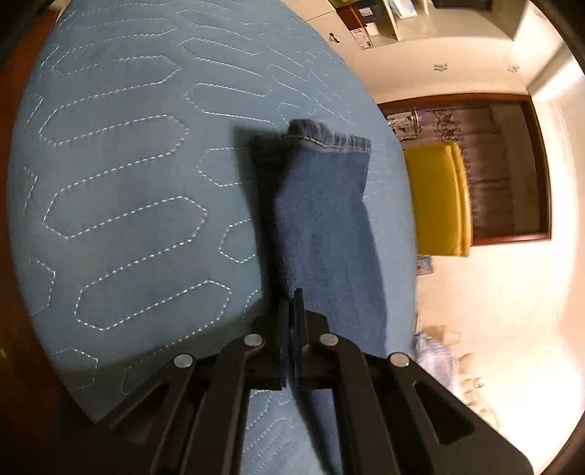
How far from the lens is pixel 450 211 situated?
4.205ft

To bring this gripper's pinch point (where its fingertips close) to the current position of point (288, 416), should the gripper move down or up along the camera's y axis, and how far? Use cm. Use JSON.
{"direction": "down", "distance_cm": 9.1}

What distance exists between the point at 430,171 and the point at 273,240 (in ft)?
5.25

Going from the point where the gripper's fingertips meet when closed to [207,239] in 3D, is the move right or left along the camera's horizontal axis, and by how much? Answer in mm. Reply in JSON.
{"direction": "left", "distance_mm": 37}

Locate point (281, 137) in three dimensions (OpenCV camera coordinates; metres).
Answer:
(-0.008, -0.071, 0.142)

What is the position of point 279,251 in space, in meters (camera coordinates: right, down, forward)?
(-0.007, 0.005, 0.124)

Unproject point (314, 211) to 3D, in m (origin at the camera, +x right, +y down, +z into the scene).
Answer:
(0.015, -0.022, 0.155)

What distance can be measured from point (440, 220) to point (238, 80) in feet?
5.39

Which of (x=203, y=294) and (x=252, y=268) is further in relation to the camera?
(x=252, y=268)

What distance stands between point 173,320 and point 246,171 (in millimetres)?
81

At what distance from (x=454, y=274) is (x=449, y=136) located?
2346mm

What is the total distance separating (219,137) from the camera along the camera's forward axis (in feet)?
0.33

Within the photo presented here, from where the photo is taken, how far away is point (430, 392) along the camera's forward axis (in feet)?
0.16

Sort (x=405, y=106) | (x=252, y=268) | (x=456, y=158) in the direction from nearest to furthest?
(x=252, y=268), (x=456, y=158), (x=405, y=106)

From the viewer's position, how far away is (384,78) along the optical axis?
1476 millimetres

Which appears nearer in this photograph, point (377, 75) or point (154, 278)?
point (154, 278)

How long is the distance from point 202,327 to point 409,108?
2724 millimetres

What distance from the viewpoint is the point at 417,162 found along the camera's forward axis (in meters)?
1.36

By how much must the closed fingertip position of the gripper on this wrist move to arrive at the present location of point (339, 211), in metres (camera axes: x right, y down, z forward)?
(0.039, -0.061, 0.056)

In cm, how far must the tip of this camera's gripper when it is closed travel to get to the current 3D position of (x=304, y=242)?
3.8

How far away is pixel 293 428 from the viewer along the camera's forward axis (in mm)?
133

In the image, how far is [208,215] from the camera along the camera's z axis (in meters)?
0.09

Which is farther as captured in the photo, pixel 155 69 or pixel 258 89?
pixel 258 89

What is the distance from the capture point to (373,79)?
149.9 centimetres

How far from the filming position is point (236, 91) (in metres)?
0.11

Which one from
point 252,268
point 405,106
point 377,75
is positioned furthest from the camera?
point 405,106

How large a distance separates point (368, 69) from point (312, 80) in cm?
177.4
